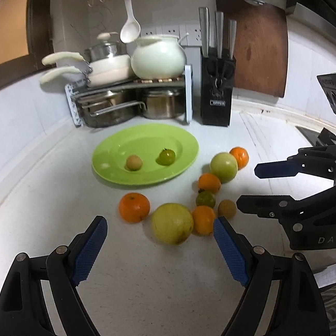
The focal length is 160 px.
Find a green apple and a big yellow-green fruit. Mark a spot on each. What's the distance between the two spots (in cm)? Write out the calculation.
Green apple: pixel (224, 167), depth ≈ 23.5 cm
Big yellow-green fruit: pixel (171, 223), depth ≈ 16.1 cm
Difference in the image plane ≈ 10.8 cm
Depth difference = 23.5 - 16.1 = 7.4 cm
Total distance = √(difference in the image plane² + depth difference²) = √(10.8² + 7.4²) = 13.1 cm
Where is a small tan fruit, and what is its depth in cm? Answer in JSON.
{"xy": [133, 162], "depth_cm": 27.7}
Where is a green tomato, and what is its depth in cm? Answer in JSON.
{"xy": [167, 157], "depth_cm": 28.1}
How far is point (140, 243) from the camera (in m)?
0.188
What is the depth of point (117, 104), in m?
0.433
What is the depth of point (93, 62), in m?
0.367
